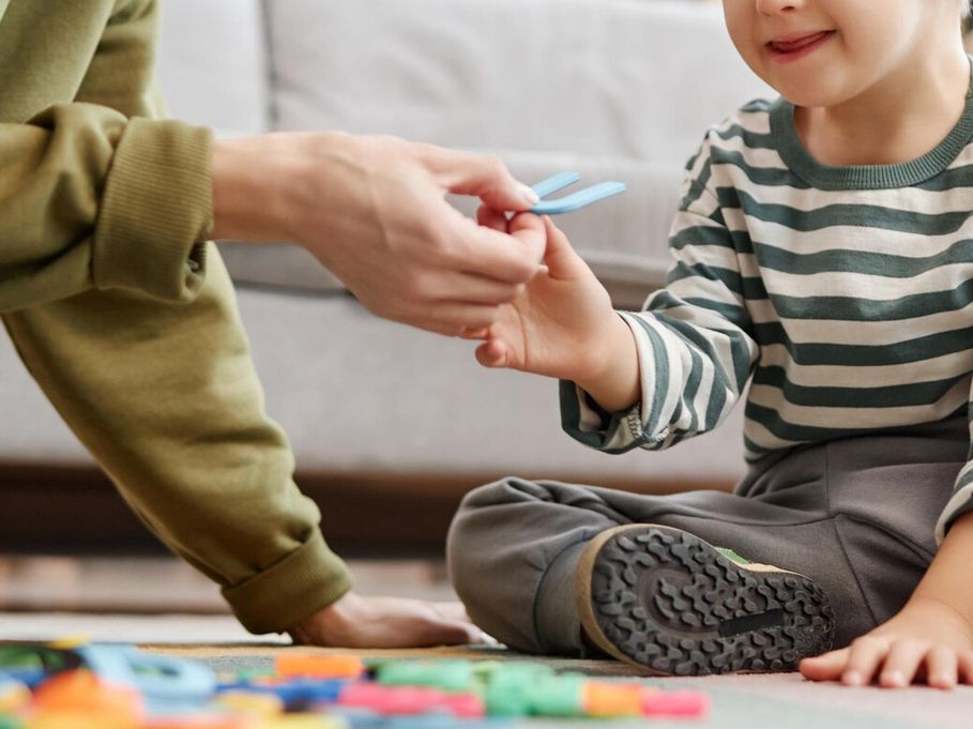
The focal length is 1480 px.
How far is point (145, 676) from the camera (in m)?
0.594
